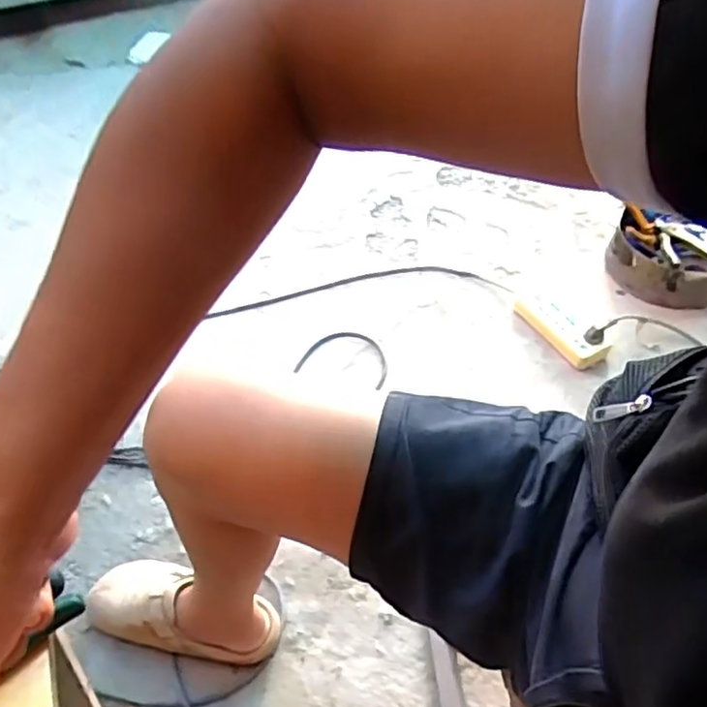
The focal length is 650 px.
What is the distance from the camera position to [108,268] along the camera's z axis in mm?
239

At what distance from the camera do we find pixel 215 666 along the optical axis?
0.81 meters

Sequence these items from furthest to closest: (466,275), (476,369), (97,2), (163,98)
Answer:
(97,2) → (466,275) → (476,369) → (163,98)

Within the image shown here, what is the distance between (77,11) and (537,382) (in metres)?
1.64

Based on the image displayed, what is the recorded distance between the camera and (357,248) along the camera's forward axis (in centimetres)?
135.1

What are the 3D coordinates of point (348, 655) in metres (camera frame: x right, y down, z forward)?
(-0.007, 0.386, 0.829)

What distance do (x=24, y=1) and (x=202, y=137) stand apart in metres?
1.84

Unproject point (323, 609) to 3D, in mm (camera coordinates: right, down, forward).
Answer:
(-39, 343, 869)

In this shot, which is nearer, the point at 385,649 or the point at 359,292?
the point at 385,649

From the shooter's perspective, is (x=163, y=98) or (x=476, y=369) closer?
(x=163, y=98)

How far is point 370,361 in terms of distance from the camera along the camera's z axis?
1144 millimetres

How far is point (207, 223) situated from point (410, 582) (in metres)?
0.34

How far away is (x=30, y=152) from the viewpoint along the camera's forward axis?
5.000ft

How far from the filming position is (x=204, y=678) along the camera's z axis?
79.8 centimetres

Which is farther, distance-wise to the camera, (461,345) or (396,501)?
(461,345)

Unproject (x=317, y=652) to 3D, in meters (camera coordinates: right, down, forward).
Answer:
(-0.046, 0.383, 0.830)

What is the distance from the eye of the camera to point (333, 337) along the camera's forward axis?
3.796ft

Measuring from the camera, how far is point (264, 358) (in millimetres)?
1118

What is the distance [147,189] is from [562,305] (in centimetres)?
107.6

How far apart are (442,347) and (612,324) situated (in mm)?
305

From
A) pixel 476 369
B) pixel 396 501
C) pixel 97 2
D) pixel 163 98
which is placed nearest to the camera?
pixel 163 98

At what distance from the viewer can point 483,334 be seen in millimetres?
1200

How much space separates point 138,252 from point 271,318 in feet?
3.05
